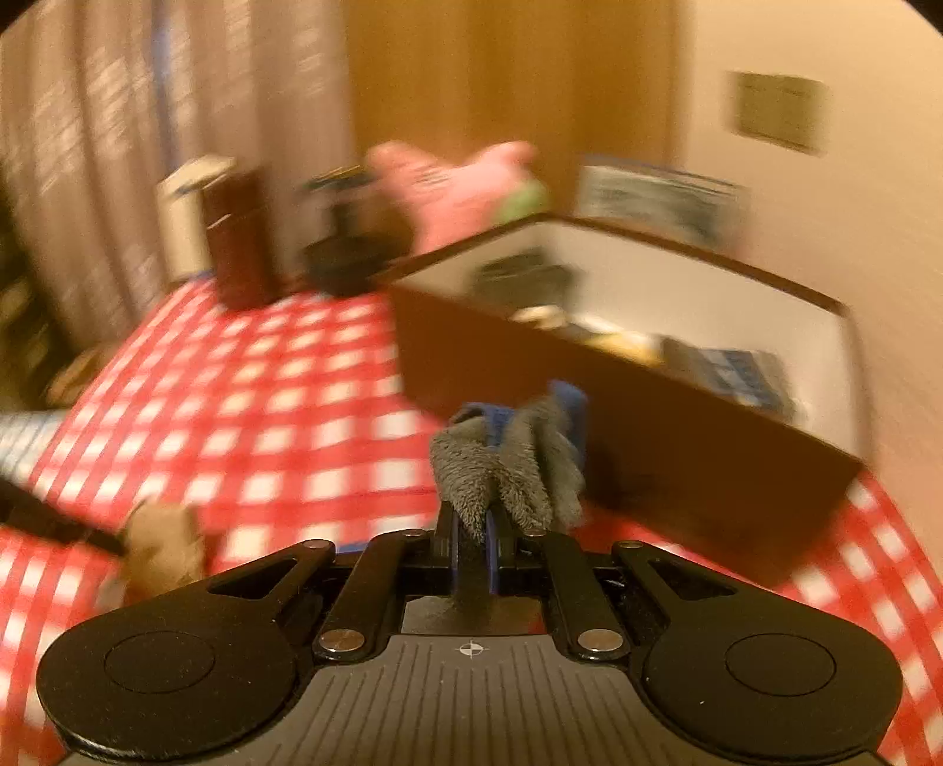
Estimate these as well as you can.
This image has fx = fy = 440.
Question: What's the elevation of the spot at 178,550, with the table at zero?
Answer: 0.021 m

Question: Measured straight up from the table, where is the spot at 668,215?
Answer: 0.124 m

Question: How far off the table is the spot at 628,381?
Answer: 0.110 m

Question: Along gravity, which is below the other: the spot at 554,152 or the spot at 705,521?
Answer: the spot at 705,521

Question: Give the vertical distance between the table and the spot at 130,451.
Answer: 0.000 m

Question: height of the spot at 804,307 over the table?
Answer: 0.111 m

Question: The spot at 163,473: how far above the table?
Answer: 0.000 m

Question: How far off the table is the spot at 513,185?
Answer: 0.134 m

